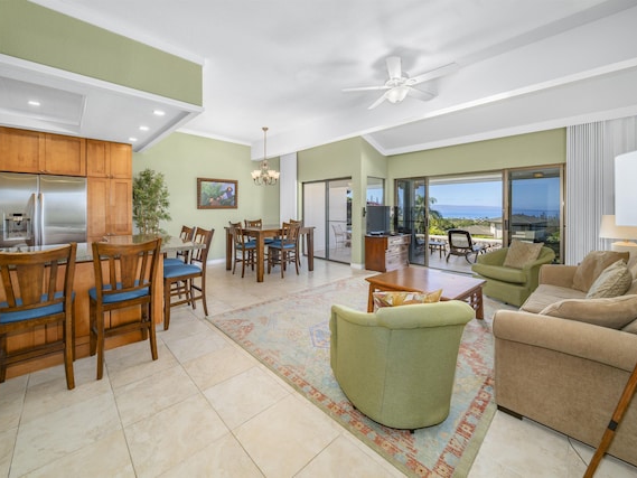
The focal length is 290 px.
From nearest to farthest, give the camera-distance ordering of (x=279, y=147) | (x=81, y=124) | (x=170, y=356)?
(x=170, y=356), (x=81, y=124), (x=279, y=147)

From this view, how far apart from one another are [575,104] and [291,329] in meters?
5.09

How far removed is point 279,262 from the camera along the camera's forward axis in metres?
5.74

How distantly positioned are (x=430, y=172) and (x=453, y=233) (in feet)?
5.63

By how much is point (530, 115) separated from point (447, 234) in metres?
3.28

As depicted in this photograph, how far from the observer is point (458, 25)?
2.91 meters

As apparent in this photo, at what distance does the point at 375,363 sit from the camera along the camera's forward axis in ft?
5.36

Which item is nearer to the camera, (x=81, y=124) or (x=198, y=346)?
(x=198, y=346)

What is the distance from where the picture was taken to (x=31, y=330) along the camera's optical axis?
2.21 m

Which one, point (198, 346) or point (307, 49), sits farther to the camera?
point (307, 49)

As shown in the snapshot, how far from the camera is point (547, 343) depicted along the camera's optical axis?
167cm

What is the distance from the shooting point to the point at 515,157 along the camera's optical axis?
5149mm

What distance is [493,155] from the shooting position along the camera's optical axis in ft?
17.7

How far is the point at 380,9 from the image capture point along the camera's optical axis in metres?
2.68

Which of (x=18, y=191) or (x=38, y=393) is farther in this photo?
(x=18, y=191)

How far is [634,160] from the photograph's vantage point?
1277 millimetres

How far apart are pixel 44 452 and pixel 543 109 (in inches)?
256

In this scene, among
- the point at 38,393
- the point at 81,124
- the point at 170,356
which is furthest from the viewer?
the point at 81,124

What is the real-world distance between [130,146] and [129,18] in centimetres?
279

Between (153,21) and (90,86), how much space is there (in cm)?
89

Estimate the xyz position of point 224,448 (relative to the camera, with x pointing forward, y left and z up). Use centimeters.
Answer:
(158, 52, -115)

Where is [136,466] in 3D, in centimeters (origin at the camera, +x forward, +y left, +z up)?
(146, 93, -116)

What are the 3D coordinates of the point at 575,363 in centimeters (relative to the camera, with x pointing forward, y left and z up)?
(162, -141, -68)
